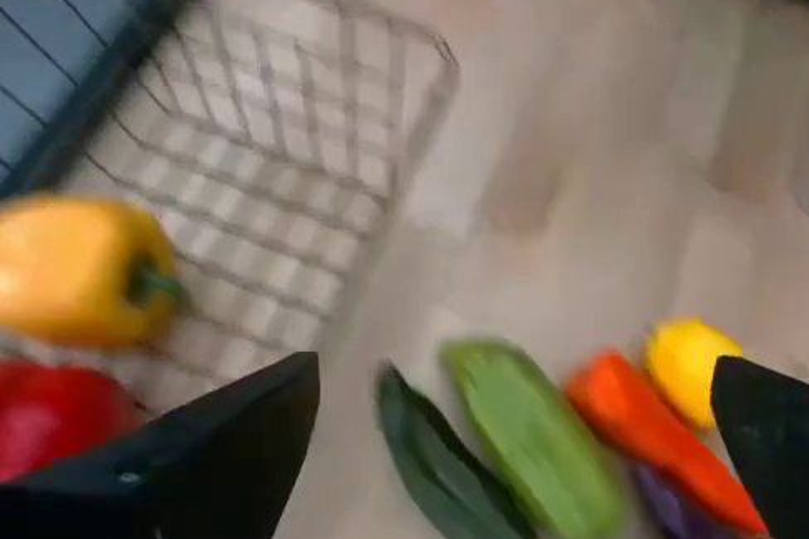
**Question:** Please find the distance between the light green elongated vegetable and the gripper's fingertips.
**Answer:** 0.179m

